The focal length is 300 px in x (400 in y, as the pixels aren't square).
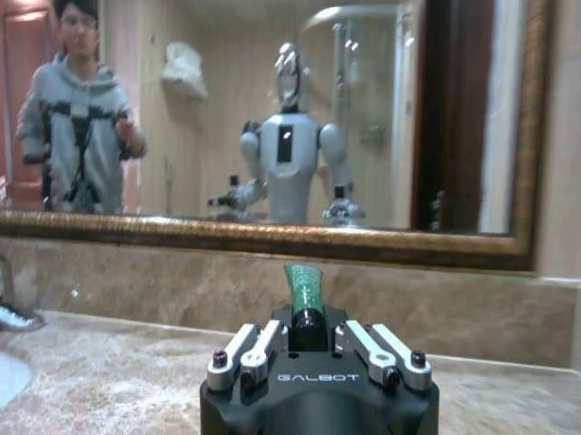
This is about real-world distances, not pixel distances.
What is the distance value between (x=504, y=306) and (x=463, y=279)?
0.082 m

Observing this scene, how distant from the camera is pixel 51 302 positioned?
682mm

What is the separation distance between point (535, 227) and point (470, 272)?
0.401 ft

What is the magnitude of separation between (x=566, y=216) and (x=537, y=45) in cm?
23.3

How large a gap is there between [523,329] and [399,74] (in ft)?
6.171

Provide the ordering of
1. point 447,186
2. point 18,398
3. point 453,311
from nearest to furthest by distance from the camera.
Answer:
point 18,398
point 453,311
point 447,186

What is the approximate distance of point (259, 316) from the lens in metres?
0.610

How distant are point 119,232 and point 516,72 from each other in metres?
0.808

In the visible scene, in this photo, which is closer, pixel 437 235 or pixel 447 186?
pixel 437 235

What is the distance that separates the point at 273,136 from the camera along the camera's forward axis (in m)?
1.435

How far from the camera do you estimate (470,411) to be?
0.427 meters

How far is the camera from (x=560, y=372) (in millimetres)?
532

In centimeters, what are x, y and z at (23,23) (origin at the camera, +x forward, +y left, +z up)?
(204.0, 186.5, 104.2)

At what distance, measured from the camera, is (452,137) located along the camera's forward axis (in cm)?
145.2

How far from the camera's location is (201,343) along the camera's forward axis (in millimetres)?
584

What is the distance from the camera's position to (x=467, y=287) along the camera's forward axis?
0.552 m

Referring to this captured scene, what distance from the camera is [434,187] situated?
1616mm

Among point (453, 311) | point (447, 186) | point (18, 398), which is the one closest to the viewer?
point (18, 398)

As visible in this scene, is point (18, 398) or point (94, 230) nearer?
point (18, 398)

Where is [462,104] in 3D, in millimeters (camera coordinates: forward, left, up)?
(1394, -803, 425)

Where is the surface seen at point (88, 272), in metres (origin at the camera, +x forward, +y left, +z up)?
(0.663, 0.462, -0.082)

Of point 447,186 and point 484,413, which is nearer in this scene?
point 484,413

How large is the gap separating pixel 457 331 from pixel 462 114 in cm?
110.3
